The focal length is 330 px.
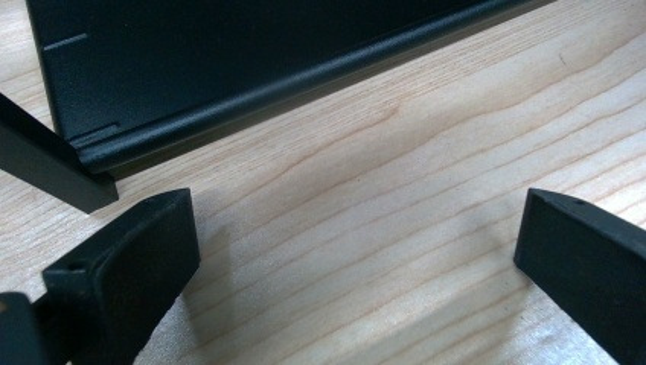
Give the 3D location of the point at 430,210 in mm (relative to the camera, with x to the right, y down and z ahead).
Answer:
(47, 12, 144)

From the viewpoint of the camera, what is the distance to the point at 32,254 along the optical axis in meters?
0.14

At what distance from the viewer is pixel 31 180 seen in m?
0.12

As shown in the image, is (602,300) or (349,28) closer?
(602,300)

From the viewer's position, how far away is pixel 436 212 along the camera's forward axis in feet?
0.47

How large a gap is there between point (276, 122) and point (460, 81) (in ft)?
0.32

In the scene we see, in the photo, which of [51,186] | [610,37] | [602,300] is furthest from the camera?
[610,37]

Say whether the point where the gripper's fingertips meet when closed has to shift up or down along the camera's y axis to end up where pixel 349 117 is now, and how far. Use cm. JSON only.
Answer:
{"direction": "up", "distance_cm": 4.0}

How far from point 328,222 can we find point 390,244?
1.10 inches

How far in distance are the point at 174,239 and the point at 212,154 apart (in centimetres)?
7.8

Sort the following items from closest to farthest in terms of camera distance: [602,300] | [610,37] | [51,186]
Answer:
[602,300], [51,186], [610,37]

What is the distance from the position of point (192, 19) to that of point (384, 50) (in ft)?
0.33

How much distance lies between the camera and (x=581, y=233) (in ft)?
0.24

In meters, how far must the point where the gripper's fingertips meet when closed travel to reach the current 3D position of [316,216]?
0.03

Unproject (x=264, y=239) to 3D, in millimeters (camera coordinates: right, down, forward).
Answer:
(-25, 24, 141)

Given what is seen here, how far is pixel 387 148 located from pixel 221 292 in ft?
0.32

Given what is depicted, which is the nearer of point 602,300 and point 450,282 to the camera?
point 602,300

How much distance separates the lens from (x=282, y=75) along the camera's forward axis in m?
0.16

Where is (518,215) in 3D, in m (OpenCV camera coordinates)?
(0.085, 0.014, 0.142)

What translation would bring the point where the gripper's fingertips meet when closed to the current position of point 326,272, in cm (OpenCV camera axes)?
(-0.8, 2.9, 2.1)

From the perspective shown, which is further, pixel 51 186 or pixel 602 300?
pixel 51 186

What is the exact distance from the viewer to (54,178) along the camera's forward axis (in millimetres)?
125

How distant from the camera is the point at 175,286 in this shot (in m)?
0.09

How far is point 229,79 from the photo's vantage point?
0.513ft

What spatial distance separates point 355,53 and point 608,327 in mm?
137

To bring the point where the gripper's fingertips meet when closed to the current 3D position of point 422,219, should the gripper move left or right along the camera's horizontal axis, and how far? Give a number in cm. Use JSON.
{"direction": "right", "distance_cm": 3.3}

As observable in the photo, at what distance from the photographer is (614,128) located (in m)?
0.16
